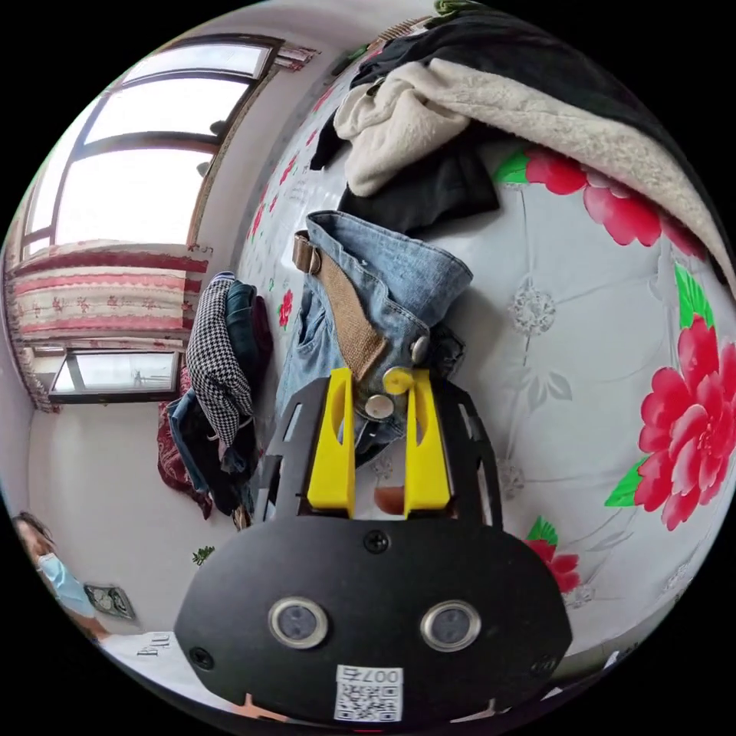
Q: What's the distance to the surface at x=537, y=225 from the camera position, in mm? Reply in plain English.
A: Looking through the camera, the surface at x=537, y=225 is about 105 mm away.
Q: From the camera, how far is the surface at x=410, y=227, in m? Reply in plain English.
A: In this image, the depth of the surface at x=410, y=227 is roughly 0.177 m.
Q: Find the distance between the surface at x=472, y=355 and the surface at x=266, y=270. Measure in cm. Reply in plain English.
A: The surface at x=472, y=355 and the surface at x=266, y=270 are 68.2 cm apart.
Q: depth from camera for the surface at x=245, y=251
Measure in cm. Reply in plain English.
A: The surface at x=245, y=251 is at a depth of 101.2 cm.
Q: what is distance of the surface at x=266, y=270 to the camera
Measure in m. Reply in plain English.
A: The range from the camera to the surface at x=266, y=270 is 0.595 m.
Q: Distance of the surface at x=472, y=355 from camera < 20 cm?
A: Yes.
